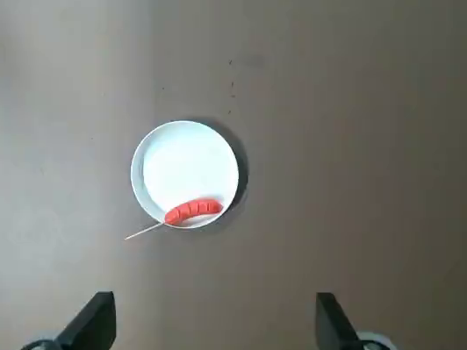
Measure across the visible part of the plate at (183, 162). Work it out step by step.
Real span ≈ 18.6 cm
Edges: (184, 121), (184, 228)
Span in the image = 228 − 121 = 107 px
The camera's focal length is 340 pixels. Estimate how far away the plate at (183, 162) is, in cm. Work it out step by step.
Distance = focal length × real span ÷ span in the image = 340 × 18.6 ÷ 107 = 59.1 cm
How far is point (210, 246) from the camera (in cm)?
61.1
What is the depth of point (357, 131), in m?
0.575
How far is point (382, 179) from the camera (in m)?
0.582
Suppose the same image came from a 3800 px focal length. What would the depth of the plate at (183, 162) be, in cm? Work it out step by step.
Distance = focal length × real span ÷ span in the image = 3800 × 18.6 ÷ 107 = 660.6 cm
